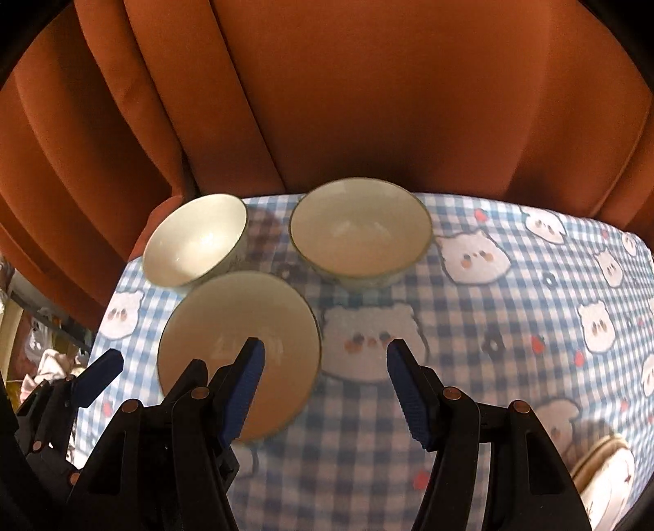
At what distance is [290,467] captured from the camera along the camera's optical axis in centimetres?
16.7

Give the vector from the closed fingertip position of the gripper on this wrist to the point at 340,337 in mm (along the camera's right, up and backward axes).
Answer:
(13, -17, -101)

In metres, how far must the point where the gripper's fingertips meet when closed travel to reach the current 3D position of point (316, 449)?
0.115

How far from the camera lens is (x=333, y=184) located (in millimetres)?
247

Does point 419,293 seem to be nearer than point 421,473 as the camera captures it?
No

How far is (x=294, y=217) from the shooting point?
22.4 centimetres

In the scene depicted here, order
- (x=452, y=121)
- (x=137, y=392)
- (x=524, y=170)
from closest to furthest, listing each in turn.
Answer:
(x=137, y=392) → (x=452, y=121) → (x=524, y=170)

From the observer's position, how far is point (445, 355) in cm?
20.9

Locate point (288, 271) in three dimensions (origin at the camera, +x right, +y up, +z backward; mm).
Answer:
(-41, 10, -278)

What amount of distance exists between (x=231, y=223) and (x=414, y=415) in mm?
259

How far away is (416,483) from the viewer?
0.148 meters

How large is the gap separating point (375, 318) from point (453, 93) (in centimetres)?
26.5

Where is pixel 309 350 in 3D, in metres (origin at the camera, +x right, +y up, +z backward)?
(-0.010, -0.045, -0.158)

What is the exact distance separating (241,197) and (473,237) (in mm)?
336

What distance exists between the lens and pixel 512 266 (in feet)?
0.830

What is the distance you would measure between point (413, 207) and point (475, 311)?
0.125 m

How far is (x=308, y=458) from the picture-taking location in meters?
0.171

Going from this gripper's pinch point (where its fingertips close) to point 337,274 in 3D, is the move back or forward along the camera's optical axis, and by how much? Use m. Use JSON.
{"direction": "forward", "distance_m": 0.054}

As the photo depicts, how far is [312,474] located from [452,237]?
0.981ft

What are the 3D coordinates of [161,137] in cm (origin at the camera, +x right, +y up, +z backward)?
(-19.2, 16.9, -21.4)

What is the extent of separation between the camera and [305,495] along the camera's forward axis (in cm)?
15.1

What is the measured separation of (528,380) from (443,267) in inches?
6.35

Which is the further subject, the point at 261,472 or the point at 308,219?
the point at 308,219

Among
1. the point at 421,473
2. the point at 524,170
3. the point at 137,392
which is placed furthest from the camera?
the point at 524,170

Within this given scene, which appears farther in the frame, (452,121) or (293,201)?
(293,201)

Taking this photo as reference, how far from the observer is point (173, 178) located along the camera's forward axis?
0.262 m

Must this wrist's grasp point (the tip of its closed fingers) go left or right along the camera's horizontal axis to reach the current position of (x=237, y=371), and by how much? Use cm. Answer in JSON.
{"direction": "left", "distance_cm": 3.3}
